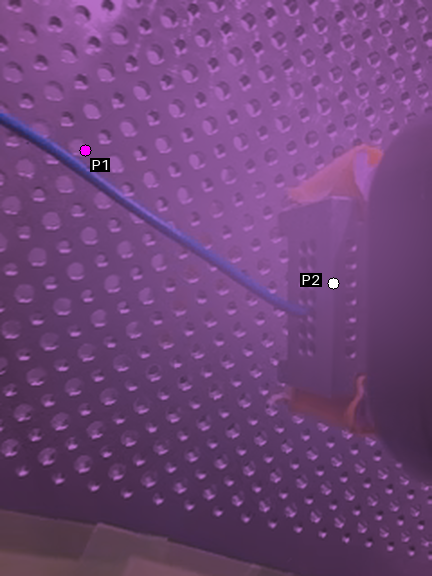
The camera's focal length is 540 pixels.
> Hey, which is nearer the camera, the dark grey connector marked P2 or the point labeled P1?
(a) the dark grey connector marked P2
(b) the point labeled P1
(a) the dark grey connector marked P2
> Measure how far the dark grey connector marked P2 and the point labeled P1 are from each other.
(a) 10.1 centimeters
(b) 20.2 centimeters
(b) 20.2 centimeters
